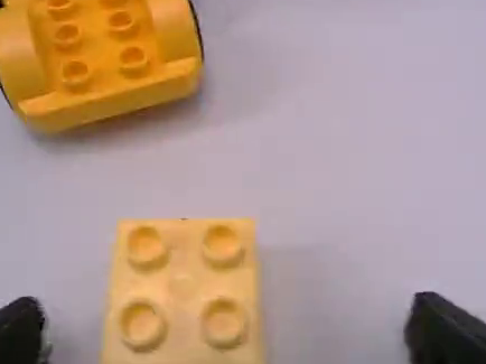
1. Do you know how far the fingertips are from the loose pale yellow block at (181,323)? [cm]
1.7
